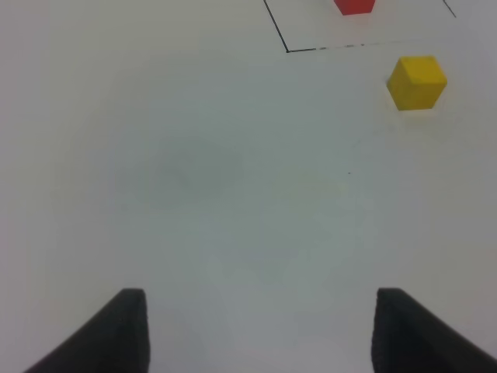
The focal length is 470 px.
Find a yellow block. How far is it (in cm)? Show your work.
Pixel: (416, 83)
Endpoints: (387, 84), (446, 82)
Apparent size = sqrt((446 - 387)^2 + (84 - 82)^2) = 59 px
Real size: about 5.8 cm
Distance from the camera = focal length * real size / apparent size = 470 * 5.8 / 59 = 46.2 cm
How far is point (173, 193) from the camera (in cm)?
40.4
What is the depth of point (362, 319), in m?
0.355
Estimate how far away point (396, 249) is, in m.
0.392
